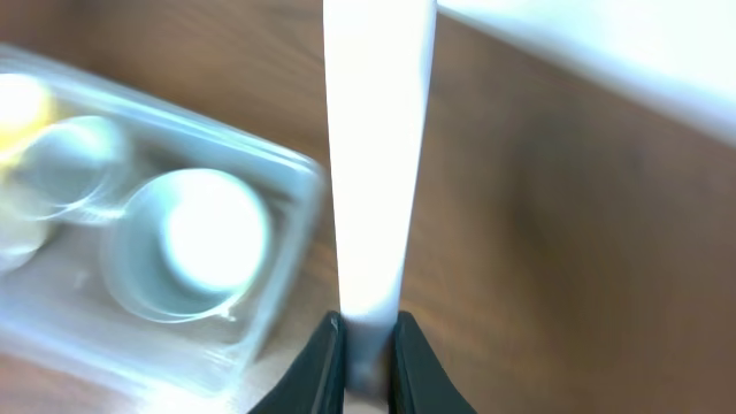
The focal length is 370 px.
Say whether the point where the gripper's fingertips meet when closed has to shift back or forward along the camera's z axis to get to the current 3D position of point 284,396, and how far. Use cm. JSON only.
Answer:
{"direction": "back", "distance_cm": 3.4}

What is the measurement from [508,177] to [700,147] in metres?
0.22

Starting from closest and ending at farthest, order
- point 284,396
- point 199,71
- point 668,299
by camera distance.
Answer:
point 284,396 < point 668,299 < point 199,71

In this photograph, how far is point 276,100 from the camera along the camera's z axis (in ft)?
1.34

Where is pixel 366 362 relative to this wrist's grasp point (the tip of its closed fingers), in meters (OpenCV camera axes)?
(0.001, 0.005, 0.000)

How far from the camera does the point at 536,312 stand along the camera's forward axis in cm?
35.5

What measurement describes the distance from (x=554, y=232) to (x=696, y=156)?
7.45 inches

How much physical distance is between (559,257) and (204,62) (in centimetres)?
43.4

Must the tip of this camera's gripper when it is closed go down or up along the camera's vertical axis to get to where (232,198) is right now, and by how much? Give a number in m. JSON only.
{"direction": "up", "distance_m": 0.041}

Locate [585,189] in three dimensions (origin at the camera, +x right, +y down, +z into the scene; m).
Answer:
(0.233, -0.017, 0.390)

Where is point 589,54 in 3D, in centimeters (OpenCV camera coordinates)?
(24.2, -16.2, 39.7)

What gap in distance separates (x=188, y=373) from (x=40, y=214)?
0.19 metres

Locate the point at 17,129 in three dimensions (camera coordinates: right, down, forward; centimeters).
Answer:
(-28.9, -6.3, 30.8)

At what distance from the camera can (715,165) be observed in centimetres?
40.1

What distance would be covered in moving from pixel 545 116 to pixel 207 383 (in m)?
0.43

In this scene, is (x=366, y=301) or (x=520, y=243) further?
(x=520, y=243)

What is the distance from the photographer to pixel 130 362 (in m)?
0.33

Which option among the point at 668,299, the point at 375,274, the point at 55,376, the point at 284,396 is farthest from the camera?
the point at 668,299

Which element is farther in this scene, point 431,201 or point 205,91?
point 205,91

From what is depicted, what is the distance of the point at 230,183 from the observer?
0.31 m

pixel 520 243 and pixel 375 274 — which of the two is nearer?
pixel 375 274

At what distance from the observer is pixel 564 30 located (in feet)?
1.27

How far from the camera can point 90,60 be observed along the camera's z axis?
0.41 meters

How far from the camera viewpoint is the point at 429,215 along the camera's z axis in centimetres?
37.8

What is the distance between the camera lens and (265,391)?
32.8cm

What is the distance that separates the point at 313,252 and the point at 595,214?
29.1 cm

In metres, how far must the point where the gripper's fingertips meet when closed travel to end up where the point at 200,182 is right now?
0.27
